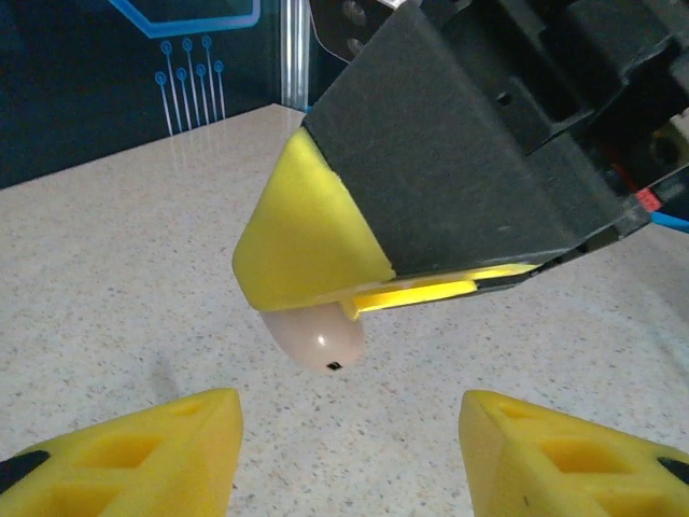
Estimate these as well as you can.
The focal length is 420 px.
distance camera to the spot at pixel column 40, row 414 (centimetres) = 27.2
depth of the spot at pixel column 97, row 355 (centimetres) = 31.3
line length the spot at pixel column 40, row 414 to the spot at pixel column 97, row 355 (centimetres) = 5.2
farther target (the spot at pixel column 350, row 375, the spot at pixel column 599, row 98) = spot at pixel column 350, row 375
